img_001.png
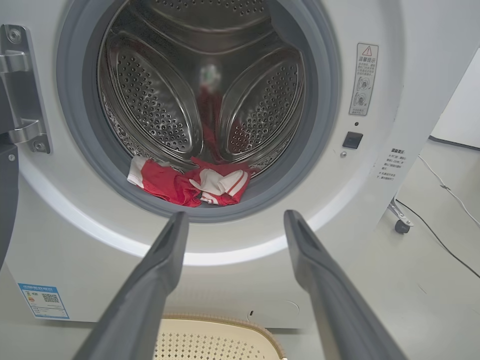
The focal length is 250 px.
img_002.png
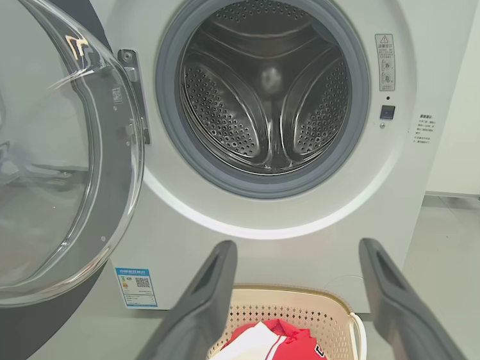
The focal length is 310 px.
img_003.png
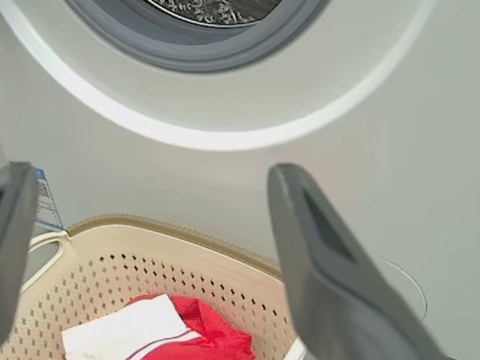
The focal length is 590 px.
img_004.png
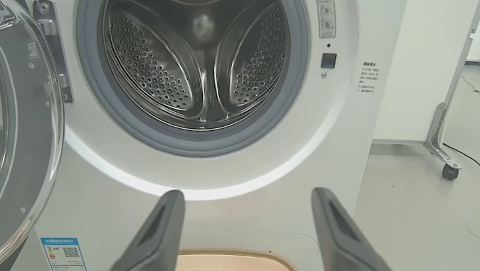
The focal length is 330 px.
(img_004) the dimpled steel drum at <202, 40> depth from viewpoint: 57 centimetres
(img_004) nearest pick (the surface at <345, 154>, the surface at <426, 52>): the surface at <345, 154>
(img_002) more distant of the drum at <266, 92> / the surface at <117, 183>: the drum at <266, 92>
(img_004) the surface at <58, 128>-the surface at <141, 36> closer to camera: the surface at <58, 128>
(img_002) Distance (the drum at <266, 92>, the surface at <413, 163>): 29 centimetres
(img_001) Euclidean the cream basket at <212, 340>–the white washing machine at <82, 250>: 28 centimetres
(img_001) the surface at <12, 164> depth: 25 centimetres
